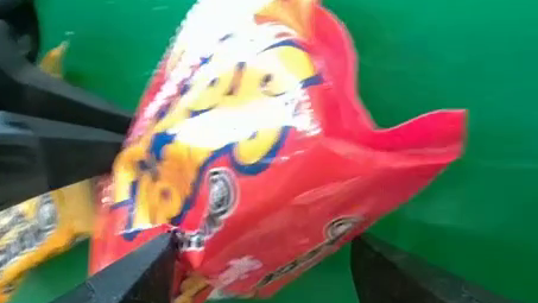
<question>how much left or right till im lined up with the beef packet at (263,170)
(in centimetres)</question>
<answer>0.5cm left.</answer>
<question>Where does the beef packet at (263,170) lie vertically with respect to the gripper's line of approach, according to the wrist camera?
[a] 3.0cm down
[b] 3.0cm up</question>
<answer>b</answer>
